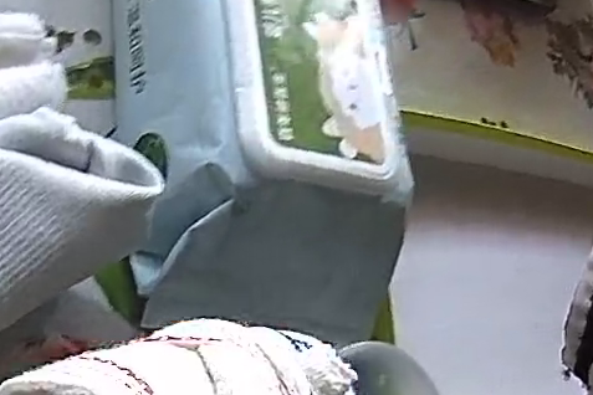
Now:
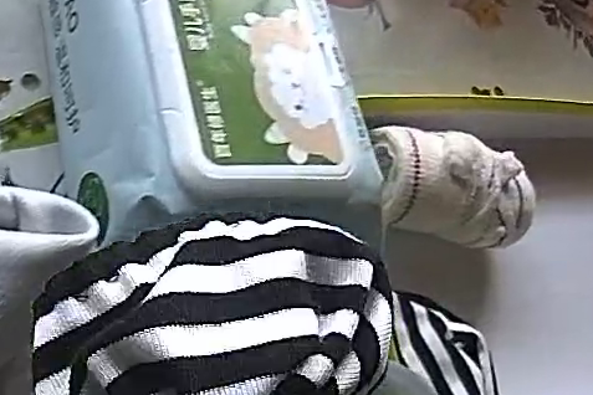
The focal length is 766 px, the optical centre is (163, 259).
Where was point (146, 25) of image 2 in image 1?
[227, 5]
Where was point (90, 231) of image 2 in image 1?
[156, 186]
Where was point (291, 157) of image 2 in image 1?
[342, 151]
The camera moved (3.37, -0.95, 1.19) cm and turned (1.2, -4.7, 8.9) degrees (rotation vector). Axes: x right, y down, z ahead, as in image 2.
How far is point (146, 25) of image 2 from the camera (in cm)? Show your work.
In image 1: (227, 5)
Lens distortion: too large to triangulate
Depth by eye ≈ 23.0 cm
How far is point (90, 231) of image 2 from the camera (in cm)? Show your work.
In image 1: (156, 186)
Lens distortion: small
With the camera's turn undone = (156, 186) rotated by (-1.2, 4.7, -8.9) degrees = (209, 199)
Disparity in x = 209 - 90 = 119 px
Pixels from centre = 209 - 163 = 46 px
Depth = (focal length * move right - pixels from centre * move ahead) / disparity = (766 * 3.37 - 46 * 1.19) / 119 = (2581.42 - 54.74) / 119 = 2526.68 / 119 = 21.2 cm
